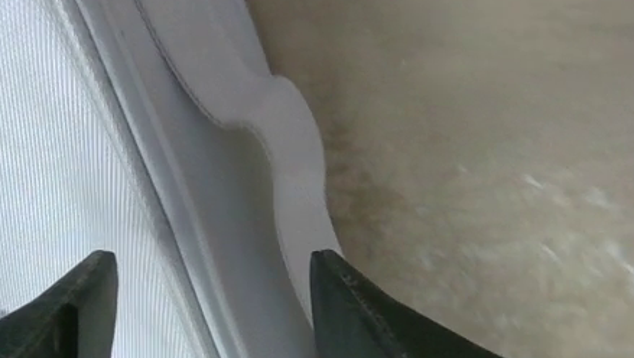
The spot at pixel (x=409, y=59) is it farther from camera than the spot at pixel (x=243, y=110)? (Y/N)
Y
the spot at pixel (x=405, y=342) further from lens than the spot at pixel (x=28, y=163)
(Y/N)
N
Straight-line distance, the spot at pixel (x=409, y=59) to the spot at pixel (x=405, y=342)?
Roughly 5.4 inches
The spot at pixel (x=327, y=276) and the spot at pixel (x=519, y=342): which one is nearer to the camera?
The spot at pixel (x=327, y=276)
For this image, determine the depth of the spot at pixel (x=617, y=139).
Roughly 7.8 inches
